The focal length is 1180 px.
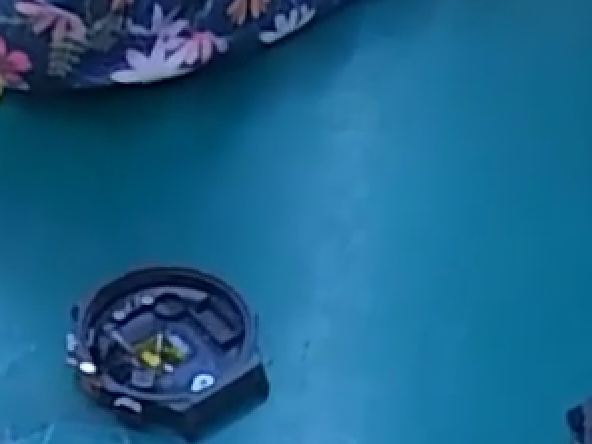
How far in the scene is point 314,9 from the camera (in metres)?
0.445

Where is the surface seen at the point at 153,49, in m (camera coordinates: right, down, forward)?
(-0.048, -0.059, 0.405)

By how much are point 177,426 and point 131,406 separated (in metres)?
0.013

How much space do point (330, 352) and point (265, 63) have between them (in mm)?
138

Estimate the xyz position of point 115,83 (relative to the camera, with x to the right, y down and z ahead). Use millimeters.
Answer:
(-61, -47, 403)

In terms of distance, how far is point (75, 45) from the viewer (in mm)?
382

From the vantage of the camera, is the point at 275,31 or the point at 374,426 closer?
the point at 374,426

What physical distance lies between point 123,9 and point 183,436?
0.148m

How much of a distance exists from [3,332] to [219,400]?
68 mm

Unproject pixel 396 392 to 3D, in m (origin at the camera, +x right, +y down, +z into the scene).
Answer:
(0.027, 0.046, 0.319)

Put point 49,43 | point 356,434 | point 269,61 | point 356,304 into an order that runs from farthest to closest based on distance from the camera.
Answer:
point 269,61 > point 49,43 > point 356,304 > point 356,434

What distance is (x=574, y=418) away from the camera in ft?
1.030

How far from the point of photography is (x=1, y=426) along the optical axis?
312mm

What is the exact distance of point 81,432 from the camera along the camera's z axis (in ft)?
1.015

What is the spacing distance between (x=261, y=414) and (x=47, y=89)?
0.473 ft

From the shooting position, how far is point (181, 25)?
15.88 inches

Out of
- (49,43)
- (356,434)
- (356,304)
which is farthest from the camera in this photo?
(49,43)

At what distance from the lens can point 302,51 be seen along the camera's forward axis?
435mm

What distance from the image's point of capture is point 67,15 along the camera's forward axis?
372 mm

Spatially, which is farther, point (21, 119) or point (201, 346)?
point (21, 119)

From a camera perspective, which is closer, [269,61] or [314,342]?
[314,342]

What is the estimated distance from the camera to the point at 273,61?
0.430 metres

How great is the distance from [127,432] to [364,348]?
0.228 feet
